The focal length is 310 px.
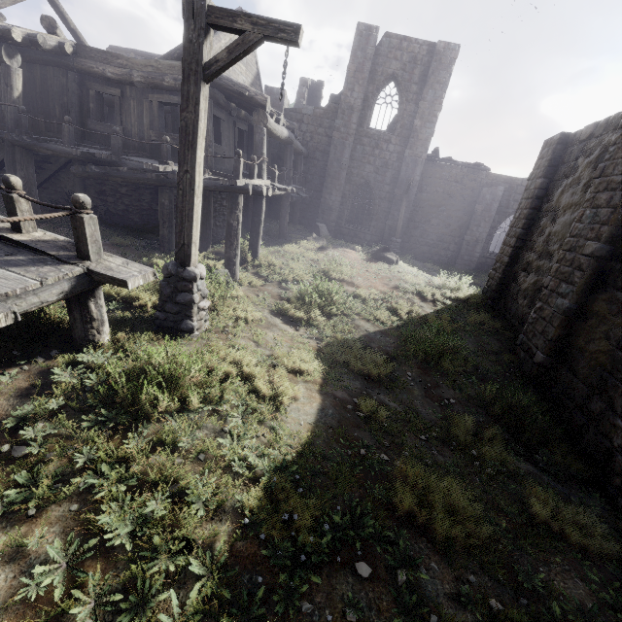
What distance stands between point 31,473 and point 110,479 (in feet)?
2.44

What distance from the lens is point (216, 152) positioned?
1177 centimetres

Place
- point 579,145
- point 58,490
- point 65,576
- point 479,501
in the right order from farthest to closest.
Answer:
point 579,145, point 479,501, point 58,490, point 65,576

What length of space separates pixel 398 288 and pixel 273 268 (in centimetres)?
483

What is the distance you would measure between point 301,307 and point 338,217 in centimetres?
1433

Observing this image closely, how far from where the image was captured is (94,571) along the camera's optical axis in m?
2.18

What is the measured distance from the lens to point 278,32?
4.02 meters

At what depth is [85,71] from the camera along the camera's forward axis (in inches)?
418

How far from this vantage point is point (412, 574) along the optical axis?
266 centimetres

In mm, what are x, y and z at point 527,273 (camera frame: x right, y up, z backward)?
(6839, 1183, -9836)

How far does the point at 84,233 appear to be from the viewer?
3820 millimetres

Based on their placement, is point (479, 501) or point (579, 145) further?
point (579, 145)

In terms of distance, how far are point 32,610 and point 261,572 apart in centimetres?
144

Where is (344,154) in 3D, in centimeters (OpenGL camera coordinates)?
(214, 1003, -1988)

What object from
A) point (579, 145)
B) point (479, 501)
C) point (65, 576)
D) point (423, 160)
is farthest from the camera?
point (423, 160)

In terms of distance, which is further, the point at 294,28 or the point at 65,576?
the point at 294,28

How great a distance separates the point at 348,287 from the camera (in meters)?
11.4

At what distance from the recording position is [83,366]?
407 cm

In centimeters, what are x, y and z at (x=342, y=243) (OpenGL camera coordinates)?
(179, 383, -1766)

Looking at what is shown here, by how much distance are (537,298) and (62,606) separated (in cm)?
1069

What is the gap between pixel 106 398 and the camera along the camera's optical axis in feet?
11.6

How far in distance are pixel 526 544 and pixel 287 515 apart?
257cm
